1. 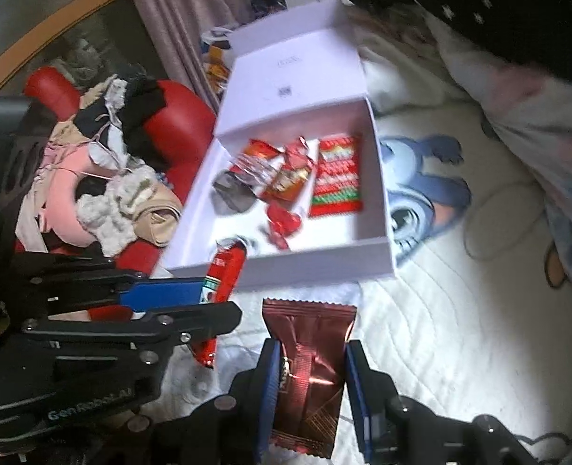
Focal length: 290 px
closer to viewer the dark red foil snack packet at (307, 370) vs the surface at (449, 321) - the dark red foil snack packet at (307, 370)
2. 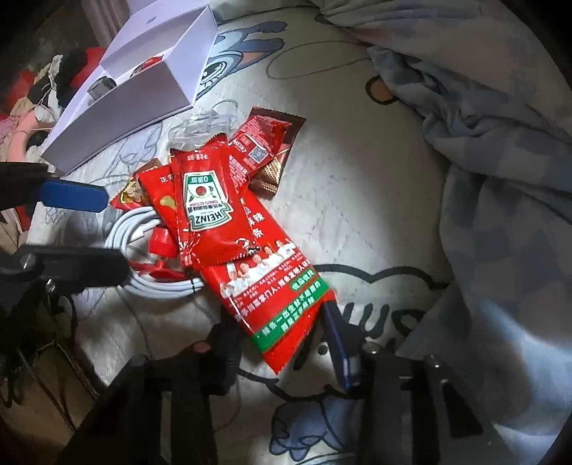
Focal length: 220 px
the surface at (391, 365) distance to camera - 0.064 m
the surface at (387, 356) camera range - 0.069 m
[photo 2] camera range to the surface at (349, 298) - 0.110 m
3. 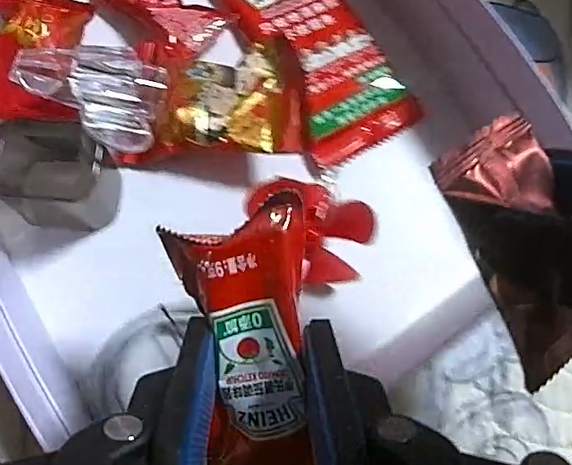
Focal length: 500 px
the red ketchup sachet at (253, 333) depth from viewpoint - 0.117 m
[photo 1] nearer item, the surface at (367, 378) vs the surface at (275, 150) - the surface at (367, 378)
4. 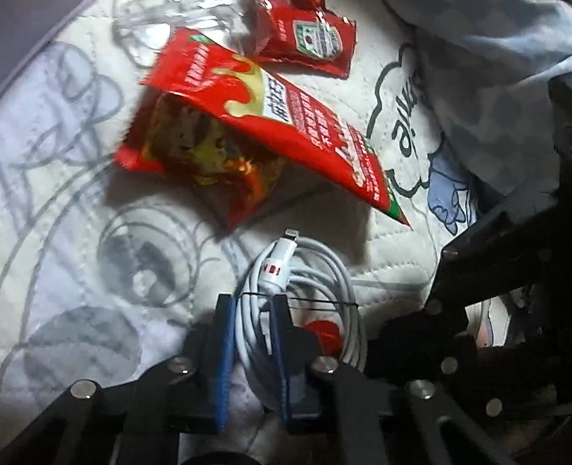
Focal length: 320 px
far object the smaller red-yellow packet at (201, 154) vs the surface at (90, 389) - the smaller red-yellow packet at (201, 154)
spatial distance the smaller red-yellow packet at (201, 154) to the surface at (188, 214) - 0.025 m
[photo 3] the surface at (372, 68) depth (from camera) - 0.208 m
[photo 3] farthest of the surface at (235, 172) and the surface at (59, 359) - the surface at (235, 172)
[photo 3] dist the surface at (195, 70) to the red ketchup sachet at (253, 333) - 0.110 m
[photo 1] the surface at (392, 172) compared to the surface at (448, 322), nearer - the surface at (448, 322)
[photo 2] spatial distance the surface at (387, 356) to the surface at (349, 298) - 0.043 m
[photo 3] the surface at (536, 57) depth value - 0.231 m
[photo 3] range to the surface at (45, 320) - 0.178 m
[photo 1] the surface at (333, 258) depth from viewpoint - 0.234 m
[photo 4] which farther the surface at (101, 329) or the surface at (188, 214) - the surface at (188, 214)
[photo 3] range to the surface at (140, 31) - 0.193 m
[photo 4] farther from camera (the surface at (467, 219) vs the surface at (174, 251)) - the surface at (467, 219)
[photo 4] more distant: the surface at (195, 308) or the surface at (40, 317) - the surface at (195, 308)
